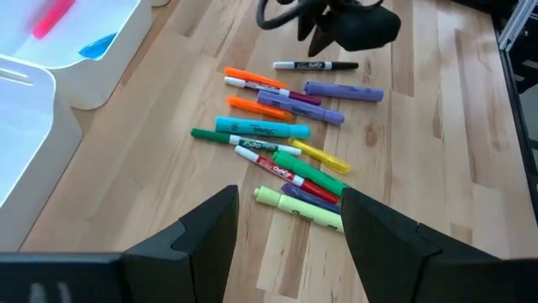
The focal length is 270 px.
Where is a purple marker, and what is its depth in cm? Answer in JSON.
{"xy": [314, 112], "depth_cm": 36.8}
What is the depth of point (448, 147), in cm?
40.2
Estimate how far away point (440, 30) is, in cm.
52.3
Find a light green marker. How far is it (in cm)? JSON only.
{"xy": [287, 203], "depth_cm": 30.6}
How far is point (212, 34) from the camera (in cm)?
41.0
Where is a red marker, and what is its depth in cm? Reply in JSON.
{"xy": [308, 186], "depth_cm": 32.4}
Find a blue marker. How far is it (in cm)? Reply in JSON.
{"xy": [234, 125], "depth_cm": 33.6}
